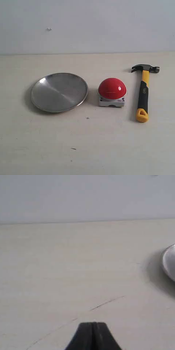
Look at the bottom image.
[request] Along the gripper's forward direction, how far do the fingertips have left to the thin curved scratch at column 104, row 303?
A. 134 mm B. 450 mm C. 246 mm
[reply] C
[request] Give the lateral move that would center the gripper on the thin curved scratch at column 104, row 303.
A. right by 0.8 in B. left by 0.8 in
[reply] A
